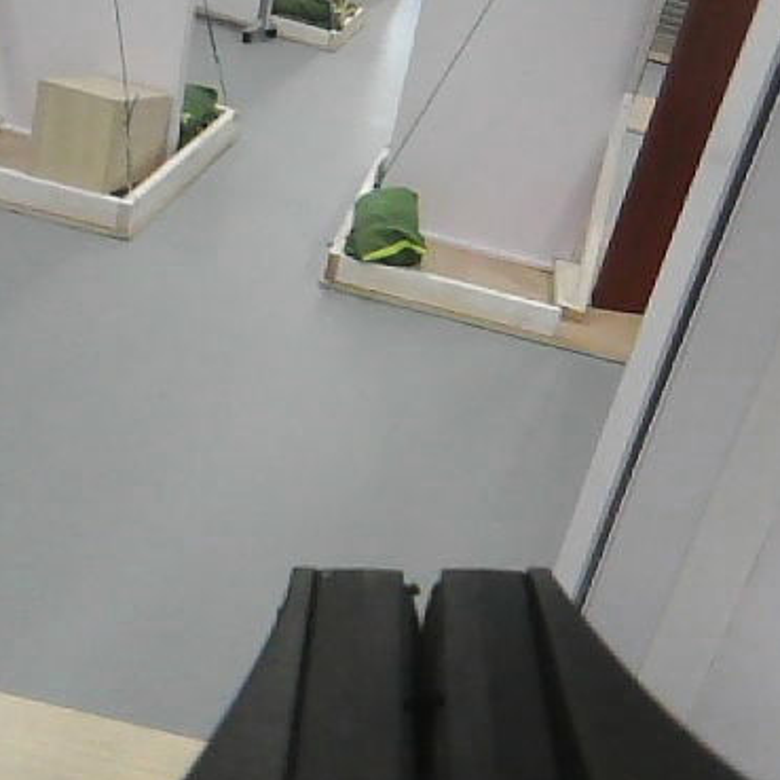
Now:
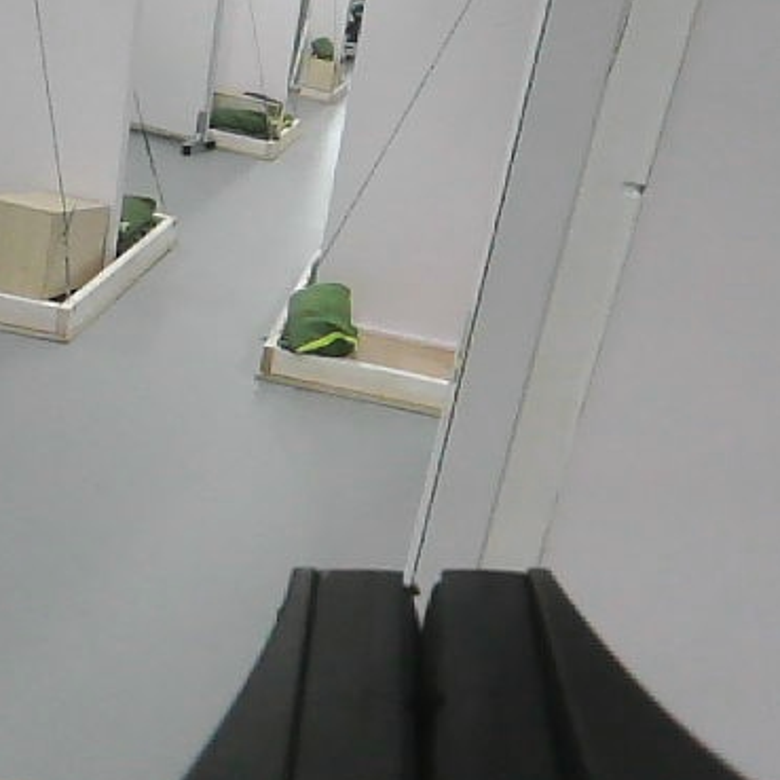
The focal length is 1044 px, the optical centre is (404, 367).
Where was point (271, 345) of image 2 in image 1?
[336, 252]
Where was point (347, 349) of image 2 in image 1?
[414, 259]
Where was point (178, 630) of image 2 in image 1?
[245, 549]
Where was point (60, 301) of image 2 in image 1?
[121, 195]
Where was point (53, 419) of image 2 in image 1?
[116, 320]
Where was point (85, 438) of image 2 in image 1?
[148, 341]
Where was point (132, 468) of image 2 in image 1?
[196, 375]
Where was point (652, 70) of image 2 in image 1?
out of view
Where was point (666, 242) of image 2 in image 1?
out of view
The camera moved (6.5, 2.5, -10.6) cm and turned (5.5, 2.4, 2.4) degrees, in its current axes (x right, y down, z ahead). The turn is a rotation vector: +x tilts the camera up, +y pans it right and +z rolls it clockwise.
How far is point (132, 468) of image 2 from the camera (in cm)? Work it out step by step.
In image 1: (196, 375)
Lens distortion: small
Without the rotation = (196, 375) rotated by (-5.5, -2.4, -2.4) degrees = (151, 486)
Shift in x = 151 - 132 = 19 px
Pixels from centre = 151 - 404 = -253 px
Depth = (focal length * move right - pixels from centre * move ahead) / shift = (1044 * 6.5 - (-253) * (-10.6)) / 19 = (6786 - 2681.8) / 19 = 4104.2 / 19 = 216.0 cm
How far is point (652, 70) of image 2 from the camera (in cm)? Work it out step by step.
In image 1: out of view, so can't triangulate
Depth by eye: about 46.8 cm
